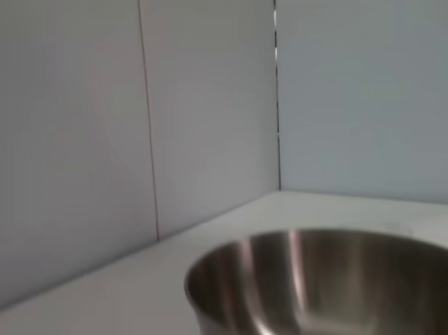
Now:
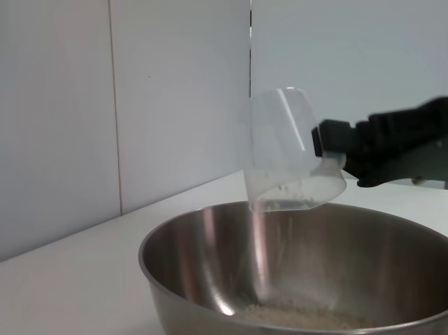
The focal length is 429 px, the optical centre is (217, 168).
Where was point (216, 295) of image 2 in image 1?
[258, 323]
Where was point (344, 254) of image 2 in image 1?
[382, 281]
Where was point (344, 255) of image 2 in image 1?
[382, 282]
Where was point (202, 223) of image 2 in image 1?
[240, 253]
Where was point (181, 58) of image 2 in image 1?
[212, 87]
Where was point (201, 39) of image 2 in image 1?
[230, 67]
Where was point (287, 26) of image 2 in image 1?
[313, 50]
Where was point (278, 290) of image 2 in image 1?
[318, 317]
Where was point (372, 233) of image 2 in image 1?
[410, 261]
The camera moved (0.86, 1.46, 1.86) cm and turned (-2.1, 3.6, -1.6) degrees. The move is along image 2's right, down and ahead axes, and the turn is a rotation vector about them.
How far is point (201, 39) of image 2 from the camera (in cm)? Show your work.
Match in image 1: (230, 67)
Lens distortion: small
Without the rotation = (230, 67) rotated by (2.1, -3.6, 1.6) degrees = (206, 50)
Disparity in y = 50 - 39 = 11 px
Pixels from centre = 50 - 168 = -118 px
Depth = (focal length * move down - pixels from centre * move ahead) / disparity = (429 * 1.46 - (-118) * 1.86) / 11 = (626.34 - (-219.48)) / 11 = 845.82 / 11 = 76.9 cm
